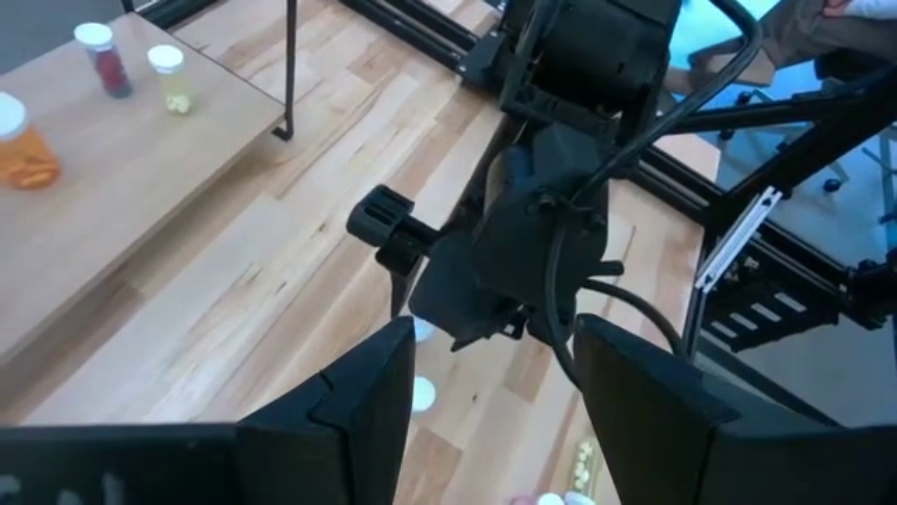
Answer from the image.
[request] Identify the direction, left or right, in which the yellow bottle at 166,56 must move to be horizontally centred in the picture.
[reply] right
[request] Seen in this image, does the gripper lie left or right of the orange bottle at 30,163?
[reply] right
[request] Is it true that advancing the gripper 100 mm would make its fingertips undershoot the yellow bottle at 166,56? True or false?
[reply] true
[request] Considering only up and down in the image, which one takes the gripper away from the yellow bottle at 166,56?
[reply] down
[request] In the photo, compared with the yellow bottle at 166,56, is the orange bottle at 30,163 down or up?
[reply] down
